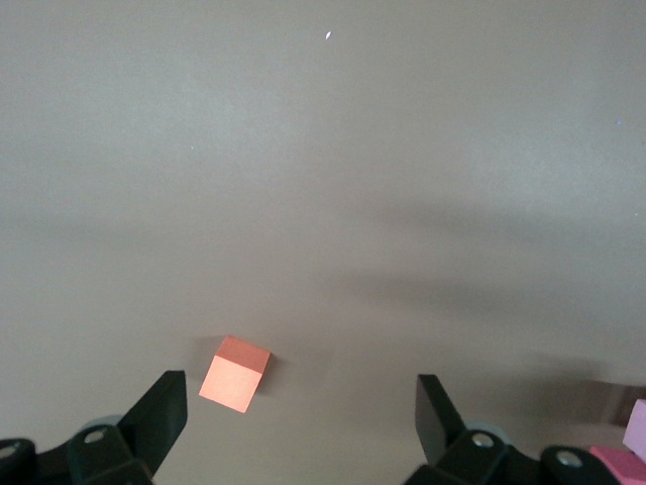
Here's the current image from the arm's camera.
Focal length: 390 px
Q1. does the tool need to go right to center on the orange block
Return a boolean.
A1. False

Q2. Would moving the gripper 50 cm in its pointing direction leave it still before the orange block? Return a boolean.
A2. False

